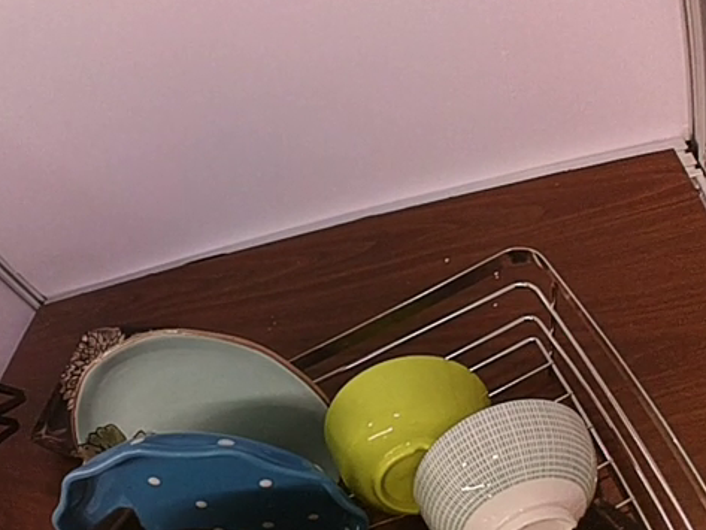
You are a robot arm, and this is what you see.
How far is point (105, 362) from where the picture was taken? Use mm. Tell me briefly.
=> The camera is 291 mm from point (105, 362).
Range to the yellow-green bowl @ (400, 418)? Use mm. Tell me briefly.
=> About 276 mm from the camera.
Between point (178, 379) and the white bowl @ (512, 478), which is nearer the lens? Tell me briefly.
=> The white bowl @ (512, 478) is closer.
At what distance from the camera does point (317, 320) appear? Use mm. Tell me briefly.
=> It's 528 mm away.
Find the depth of point (117, 372). Use mm. Tell me briefly.
=> Approximately 299 mm.
Is point (61, 448) further away from the camera than point (24, 263)?
=> no
what depth is point (138, 69) at
Use mm. Tell me briefly.
=> It's roughly 537 mm from the lens.
